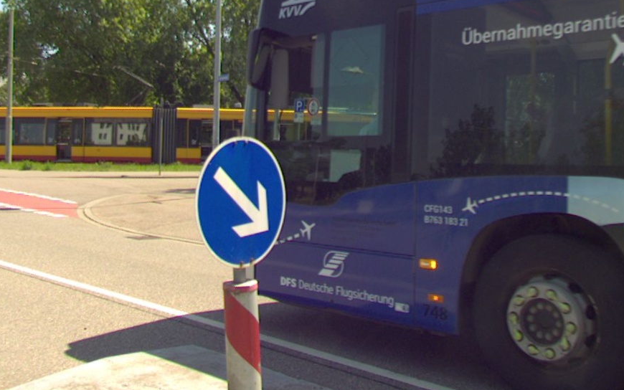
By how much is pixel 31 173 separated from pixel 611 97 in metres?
32.4

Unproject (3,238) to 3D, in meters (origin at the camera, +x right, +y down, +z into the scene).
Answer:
(-4.88, 0.66, 11.25)

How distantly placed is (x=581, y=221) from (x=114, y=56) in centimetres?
5388

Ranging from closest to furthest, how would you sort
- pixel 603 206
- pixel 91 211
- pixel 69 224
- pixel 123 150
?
1. pixel 603 206
2. pixel 69 224
3. pixel 91 211
4. pixel 123 150

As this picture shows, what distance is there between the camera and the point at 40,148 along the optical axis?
3920 centimetres

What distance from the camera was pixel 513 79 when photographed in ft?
13.8

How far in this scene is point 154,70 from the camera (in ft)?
167

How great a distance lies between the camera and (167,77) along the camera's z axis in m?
51.8

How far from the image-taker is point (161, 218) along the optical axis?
1441 centimetres

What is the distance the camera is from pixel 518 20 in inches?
167

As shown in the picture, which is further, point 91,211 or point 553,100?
point 91,211

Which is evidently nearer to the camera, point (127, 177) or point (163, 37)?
point (127, 177)

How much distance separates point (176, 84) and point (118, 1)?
7762 millimetres

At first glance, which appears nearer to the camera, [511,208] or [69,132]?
[511,208]

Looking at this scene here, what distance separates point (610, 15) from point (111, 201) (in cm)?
1723

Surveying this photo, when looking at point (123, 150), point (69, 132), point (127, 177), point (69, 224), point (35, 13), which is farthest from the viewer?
point (35, 13)

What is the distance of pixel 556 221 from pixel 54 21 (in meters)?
53.3

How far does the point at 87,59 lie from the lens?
56.4m

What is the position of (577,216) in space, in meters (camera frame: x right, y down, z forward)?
(1.45, 0.11, 4.03)

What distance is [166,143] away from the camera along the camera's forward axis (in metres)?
38.1

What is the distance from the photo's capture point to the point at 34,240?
11.1 m

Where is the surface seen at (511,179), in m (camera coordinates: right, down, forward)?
(1.20, -0.10, 4.39)

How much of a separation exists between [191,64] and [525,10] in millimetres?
51642
